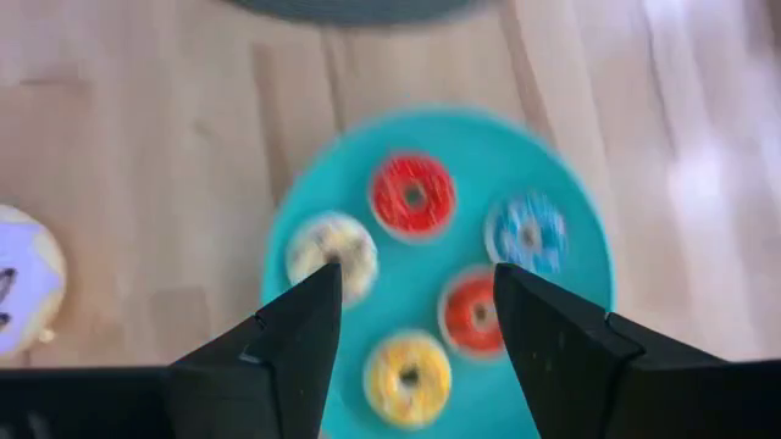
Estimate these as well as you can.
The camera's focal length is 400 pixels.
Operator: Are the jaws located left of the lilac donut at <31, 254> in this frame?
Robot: No.
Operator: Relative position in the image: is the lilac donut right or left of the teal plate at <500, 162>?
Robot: Left.
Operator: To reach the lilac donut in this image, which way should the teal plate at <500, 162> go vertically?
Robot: Down.
